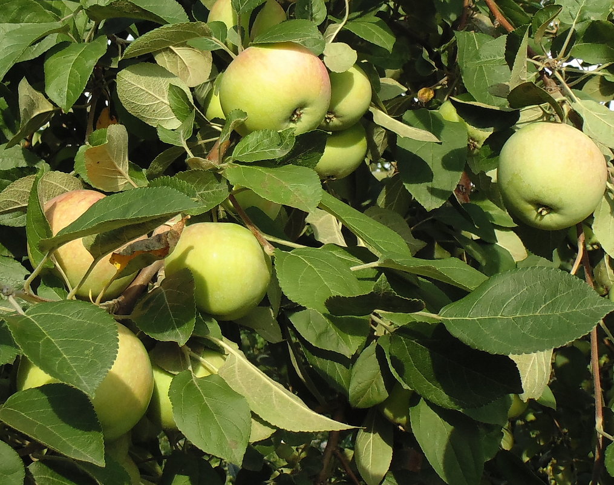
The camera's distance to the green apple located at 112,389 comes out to 52.9cm.
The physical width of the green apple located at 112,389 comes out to 7.8cm.
